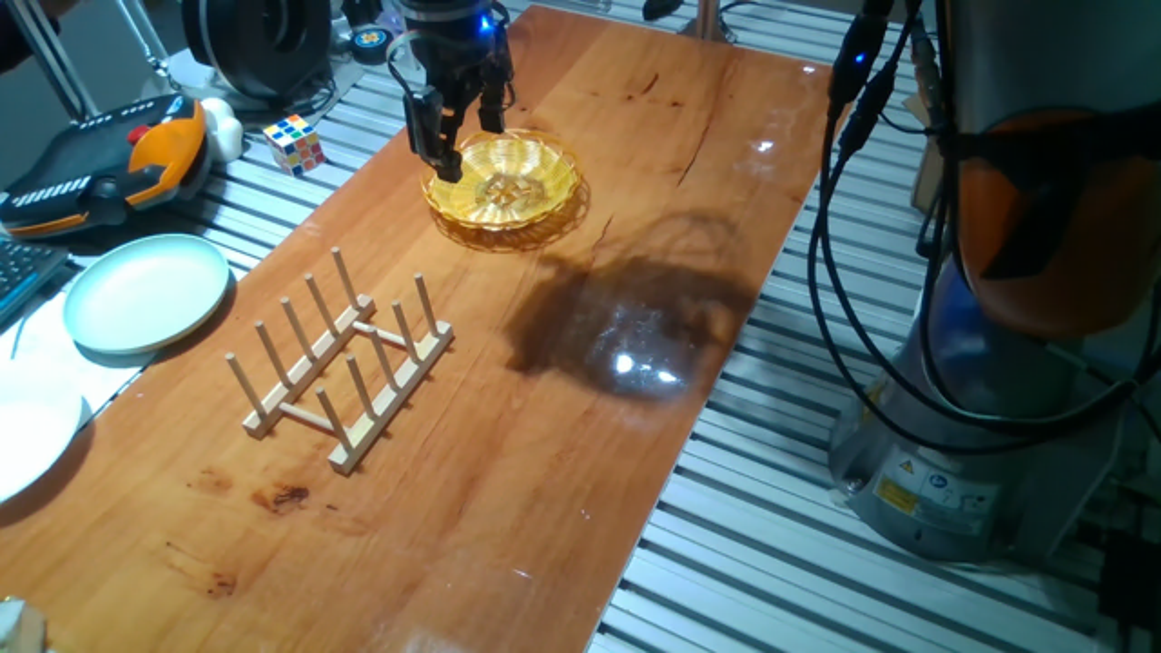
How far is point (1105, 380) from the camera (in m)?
0.517
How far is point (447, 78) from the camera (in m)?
0.733
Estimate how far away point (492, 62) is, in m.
0.827
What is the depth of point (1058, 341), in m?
0.496
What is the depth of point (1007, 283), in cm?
49.6
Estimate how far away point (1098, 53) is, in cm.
43.2
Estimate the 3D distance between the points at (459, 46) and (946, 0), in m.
0.386
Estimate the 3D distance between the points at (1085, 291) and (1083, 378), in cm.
7.0
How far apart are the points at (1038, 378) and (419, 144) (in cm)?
53.0
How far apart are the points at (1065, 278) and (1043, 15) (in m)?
0.145
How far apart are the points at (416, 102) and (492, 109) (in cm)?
13.2
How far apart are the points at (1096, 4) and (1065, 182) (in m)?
0.091
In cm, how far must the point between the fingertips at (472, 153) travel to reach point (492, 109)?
4.9
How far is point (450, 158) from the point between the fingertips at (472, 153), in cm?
5.8
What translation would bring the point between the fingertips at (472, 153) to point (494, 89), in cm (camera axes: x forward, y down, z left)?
-3.5, -5.3, -2.5
